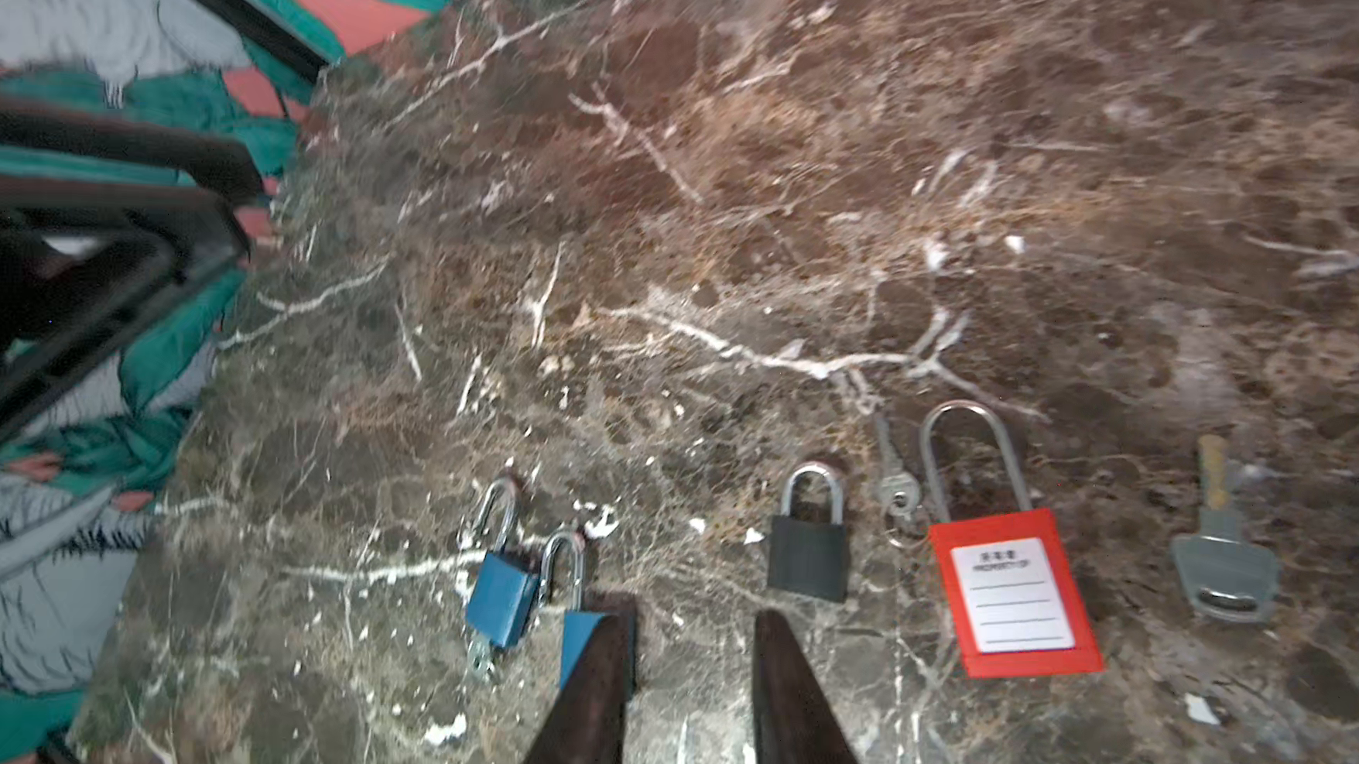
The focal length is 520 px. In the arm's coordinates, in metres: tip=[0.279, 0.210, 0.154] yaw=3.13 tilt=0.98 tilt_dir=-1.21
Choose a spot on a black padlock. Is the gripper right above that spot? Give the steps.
Black padlock: pixel (807, 546)
Spot straight below the gripper: (847, 609)
Gap right in the picture: about -0.010 m
Gap up in the picture: about 0.022 m
Picture right, in the arm's axes = (cos(yaw), sin(yaw)) = (cos(3.13), sin(3.13)) = (-1.000, 0.012)
Picture up, in the arm's axes = (-sin(yaw), cos(yaw)) = (-0.012, -1.000)
Move = gap right * picture right + gap up * picture up = -0.010 * (-1.000, 0.012) + 0.022 * (-0.012, -1.000) = (0.010, -0.022) m
Target = tip + move = (0.279, 0.210) + (0.010, -0.022) = (0.289, 0.188) m
Distance to move = sqrt(0.010^2 + (-0.022)^2) = 0.024 m
Lined up (within 0.02 m)? 0.024 >= 0.02, so no
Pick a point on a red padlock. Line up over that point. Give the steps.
Red padlock: pixel (1024, 629)
Spot straight below the gripper: (847, 609)
Gap right in the picture: about 0.059 m
Gap up in the picture: about -0.004 m
Picture right, in the arm's axes = (cos(yaw), sin(yaw)) = (cos(3.13), sin(3.13)) = (-1.000, 0.012)
Picture up, in the arm's axes = (-sin(yaw), cos(yaw)) = (-0.012, -1.000)
Move = gap right * picture right + gap up * picture up = 0.059 * (-1.000, 0.012) + (-0.004) * (-0.012, -1.000) = (-0.059, 0.005) m
Target = tip + move = (0.279, 0.210) + (-0.059, 0.005) = (0.220, 0.215) m
Distance to move = sqrt((-0.059)^2 + 0.005^2) = 0.059 m
Lined up to begin with (within 0.02 m)? 0.059 >= 0.02, so no
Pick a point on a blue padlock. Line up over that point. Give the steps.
Blue padlock: pixel (502, 597)
Spot straight below the gripper: (847, 609)
Gap right in the picture: about -0.175 m
Gap up in the picture: about 0.004 m
Picture right, in the arm's axes = (cos(yaw), sin(yaw)) = (cos(3.13), sin(3.13)) = (-1.000, 0.012)
Picture up, in the arm's axes = (-sin(yaw), cos(yaw)) = (-0.012, -1.000)
Move = gap right * picture right + gap up * picture up = -0.175 * (-1.000, 0.012) + 0.004 * (-0.012, -1.000) = (0.175, -0.006) m
Target = tip + move = (0.279, 0.210) + (0.175, -0.006) = (0.454, 0.204) m
Distance to move = sqrt(0.175^2 + (-0.006)^2) = 0.175 m
Lined up to begin with (within 0.02 m)? 0.175 >= 0.02, so no
